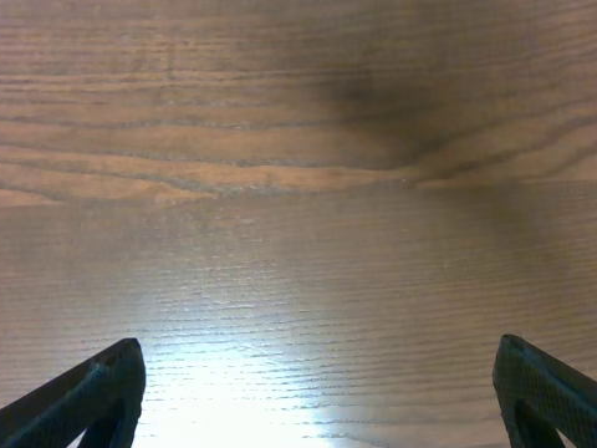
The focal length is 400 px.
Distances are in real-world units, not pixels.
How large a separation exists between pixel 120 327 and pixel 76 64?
184 mm

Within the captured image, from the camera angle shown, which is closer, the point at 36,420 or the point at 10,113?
the point at 36,420

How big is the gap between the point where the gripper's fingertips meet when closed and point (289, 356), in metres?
0.19

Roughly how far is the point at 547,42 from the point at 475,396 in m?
0.26

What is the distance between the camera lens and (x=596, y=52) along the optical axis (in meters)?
0.29

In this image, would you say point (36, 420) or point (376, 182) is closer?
point (36, 420)

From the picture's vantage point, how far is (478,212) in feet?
0.92

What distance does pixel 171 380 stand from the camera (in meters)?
0.27

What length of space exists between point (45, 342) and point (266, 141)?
7.91 inches

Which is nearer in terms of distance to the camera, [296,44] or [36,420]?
[36,420]

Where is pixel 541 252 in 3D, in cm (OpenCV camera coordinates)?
(17.4, 2.0, 28.0)

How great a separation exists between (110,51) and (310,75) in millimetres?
140

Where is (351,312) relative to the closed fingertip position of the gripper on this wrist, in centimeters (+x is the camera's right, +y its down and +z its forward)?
(3.3, 2.7, 18.3)

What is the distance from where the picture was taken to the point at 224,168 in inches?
11.08

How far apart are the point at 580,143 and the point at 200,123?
0.27 meters

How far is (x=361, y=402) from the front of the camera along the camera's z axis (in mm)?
274

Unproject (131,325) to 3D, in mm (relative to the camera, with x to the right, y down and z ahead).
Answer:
(-112, 68, 276)

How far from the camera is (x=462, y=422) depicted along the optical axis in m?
0.27

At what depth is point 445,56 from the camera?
286 mm

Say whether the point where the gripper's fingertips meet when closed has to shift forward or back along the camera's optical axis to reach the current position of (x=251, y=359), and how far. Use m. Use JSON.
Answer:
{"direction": "forward", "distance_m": 0.181}

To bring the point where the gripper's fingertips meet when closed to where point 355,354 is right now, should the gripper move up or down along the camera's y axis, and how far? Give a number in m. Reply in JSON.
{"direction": "down", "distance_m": 0.055}

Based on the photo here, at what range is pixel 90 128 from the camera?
0.925 feet

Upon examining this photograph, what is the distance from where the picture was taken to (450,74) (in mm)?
285

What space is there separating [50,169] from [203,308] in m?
0.14

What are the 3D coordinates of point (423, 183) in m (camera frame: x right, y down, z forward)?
(0.089, -0.029, 0.282)
